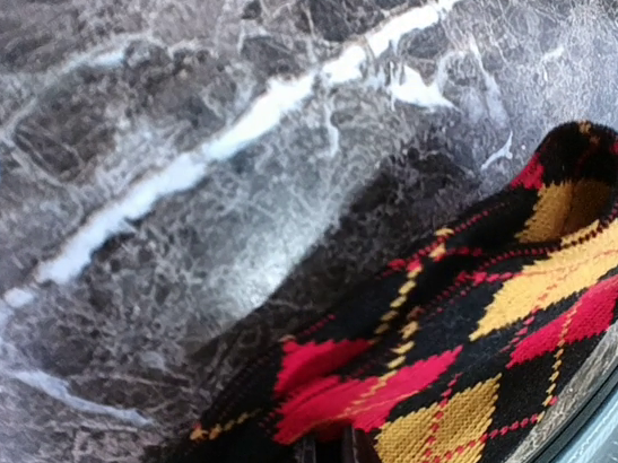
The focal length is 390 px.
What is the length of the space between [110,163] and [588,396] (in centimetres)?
28.4

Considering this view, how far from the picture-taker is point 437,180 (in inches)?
3.77

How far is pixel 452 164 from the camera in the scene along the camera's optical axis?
9.7cm

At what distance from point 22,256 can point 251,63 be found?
58 mm

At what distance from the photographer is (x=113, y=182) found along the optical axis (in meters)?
0.065

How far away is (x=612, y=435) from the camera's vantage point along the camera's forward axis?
0.262 metres

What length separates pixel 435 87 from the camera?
89mm

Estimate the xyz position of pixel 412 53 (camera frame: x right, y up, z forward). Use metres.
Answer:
(0.025, 0.043, 0.085)

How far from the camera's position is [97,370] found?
71mm

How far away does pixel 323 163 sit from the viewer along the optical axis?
0.082 meters

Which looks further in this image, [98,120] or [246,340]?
[246,340]

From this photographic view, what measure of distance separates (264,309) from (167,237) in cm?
2.7

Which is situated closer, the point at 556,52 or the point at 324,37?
the point at 324,37

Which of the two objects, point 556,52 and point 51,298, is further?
point 556,52

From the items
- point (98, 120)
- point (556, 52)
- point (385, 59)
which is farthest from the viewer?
point (556, 52)

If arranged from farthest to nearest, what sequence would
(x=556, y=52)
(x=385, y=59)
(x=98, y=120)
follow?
(x=556, y=52)
(x=385, y=59)
(x=98, y=120)

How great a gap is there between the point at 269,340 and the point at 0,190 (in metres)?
0.065

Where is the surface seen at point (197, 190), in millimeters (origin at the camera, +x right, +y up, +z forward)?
(-21, 8, 72)

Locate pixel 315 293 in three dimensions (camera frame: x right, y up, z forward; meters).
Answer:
(0.002, -0.014, 0.088)

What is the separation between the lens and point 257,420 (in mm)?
75

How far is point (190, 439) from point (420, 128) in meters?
0.090

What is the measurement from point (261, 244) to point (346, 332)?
0.083ft

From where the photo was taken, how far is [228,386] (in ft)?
0.248
